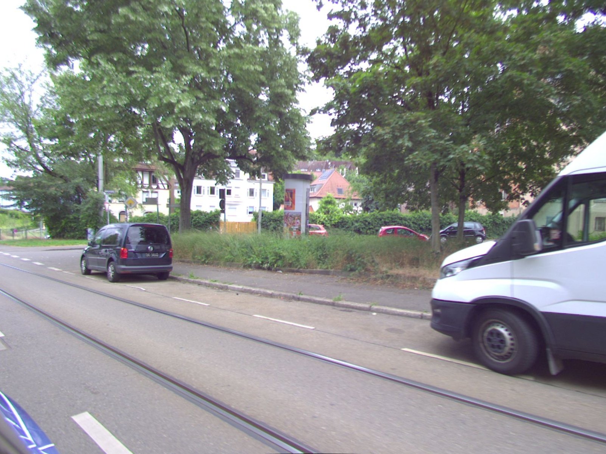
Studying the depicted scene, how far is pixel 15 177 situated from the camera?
32.8 m

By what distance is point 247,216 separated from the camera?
6541cm

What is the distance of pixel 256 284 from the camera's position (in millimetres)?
10677

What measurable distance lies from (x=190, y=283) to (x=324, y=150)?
5735 mm

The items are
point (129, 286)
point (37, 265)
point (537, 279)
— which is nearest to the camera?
point (537, 279)

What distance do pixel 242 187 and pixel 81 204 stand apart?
32.1 m

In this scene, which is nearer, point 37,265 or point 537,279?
point 537,279

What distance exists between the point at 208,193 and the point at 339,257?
54940 mm

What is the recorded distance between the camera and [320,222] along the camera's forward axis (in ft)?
106

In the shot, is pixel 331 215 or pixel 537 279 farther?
pixel 331 215

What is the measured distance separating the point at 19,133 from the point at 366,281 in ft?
128

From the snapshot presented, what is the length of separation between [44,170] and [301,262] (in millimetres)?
35793

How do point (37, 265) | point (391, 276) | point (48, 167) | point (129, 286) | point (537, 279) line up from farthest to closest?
1. point (48, 167)
2. point (37, 265)
3. point (129, 286)
4. point (391, 276)
5. point (537, 279)

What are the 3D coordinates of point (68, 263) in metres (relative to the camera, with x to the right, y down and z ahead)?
(-11.29, 1.73, 18.62)

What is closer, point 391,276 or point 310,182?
point 391,276

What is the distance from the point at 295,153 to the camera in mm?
18068

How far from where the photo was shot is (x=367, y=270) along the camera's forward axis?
1021 centimetres

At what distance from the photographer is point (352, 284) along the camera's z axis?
9.63 m

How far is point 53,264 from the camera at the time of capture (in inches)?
717

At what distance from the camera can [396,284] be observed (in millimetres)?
9181

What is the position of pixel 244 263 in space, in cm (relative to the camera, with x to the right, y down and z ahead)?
(-206, 128, 1357)

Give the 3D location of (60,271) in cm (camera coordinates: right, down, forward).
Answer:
(-956, 172, 1525)

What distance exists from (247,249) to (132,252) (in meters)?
4.26
